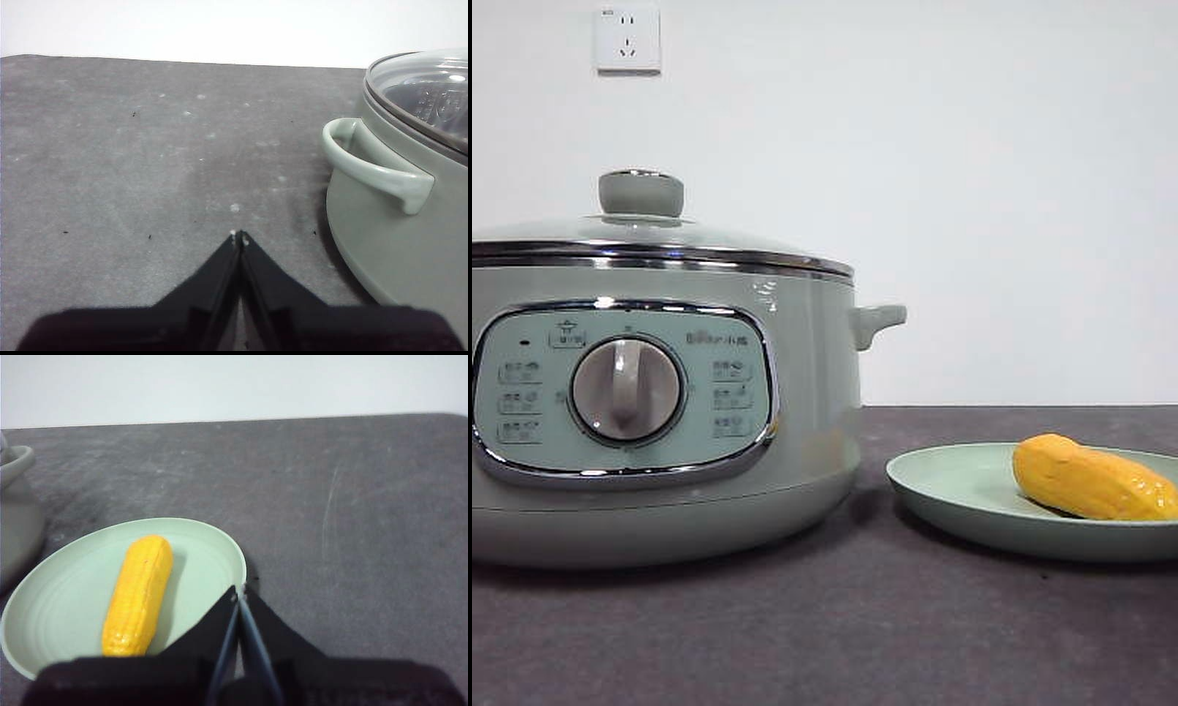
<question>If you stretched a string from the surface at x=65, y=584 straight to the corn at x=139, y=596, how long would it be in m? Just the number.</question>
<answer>0.112</answer>
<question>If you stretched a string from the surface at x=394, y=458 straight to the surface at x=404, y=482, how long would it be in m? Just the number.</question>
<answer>0.085</answer>
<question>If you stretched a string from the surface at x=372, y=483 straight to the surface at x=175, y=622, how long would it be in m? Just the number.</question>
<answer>0.332</answer>
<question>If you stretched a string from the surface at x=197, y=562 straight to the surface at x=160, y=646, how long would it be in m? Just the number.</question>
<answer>0.100</answer>
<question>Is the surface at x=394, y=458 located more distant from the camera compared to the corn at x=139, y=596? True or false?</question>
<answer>True</answer>
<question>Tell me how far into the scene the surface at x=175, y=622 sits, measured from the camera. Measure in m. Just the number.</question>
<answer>0.274</answer>
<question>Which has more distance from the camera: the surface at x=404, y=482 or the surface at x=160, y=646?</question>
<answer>surface at x=404, y=482</answer>
